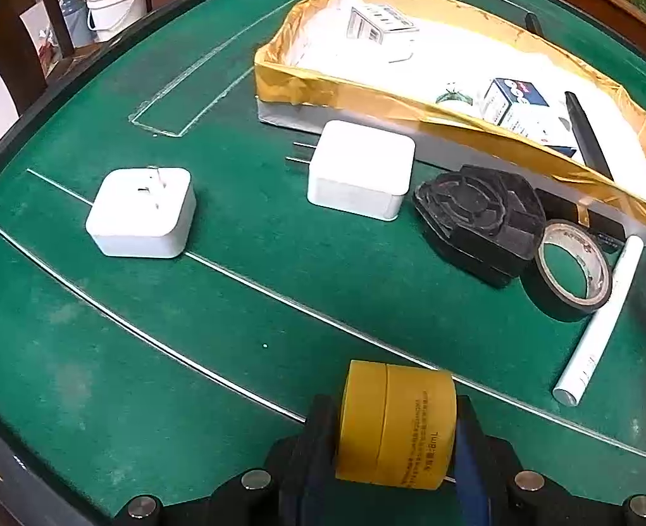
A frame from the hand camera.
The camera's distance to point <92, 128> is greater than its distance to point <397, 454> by 5.2 inches.
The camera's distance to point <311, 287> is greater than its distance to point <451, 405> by 3.2 inches.
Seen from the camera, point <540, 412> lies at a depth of 6.2 inches.
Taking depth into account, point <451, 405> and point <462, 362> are 2.9 inches apart.
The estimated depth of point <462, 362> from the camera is 6.7 inches.
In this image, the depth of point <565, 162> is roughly 7.1 inches.
